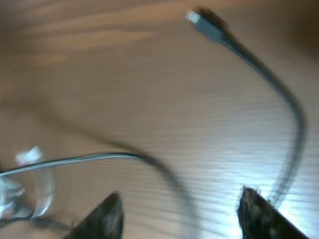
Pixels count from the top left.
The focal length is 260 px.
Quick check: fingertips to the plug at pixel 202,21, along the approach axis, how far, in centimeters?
12.2 centimeters ahead.

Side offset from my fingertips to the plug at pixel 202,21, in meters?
It's 0.017 meters right.

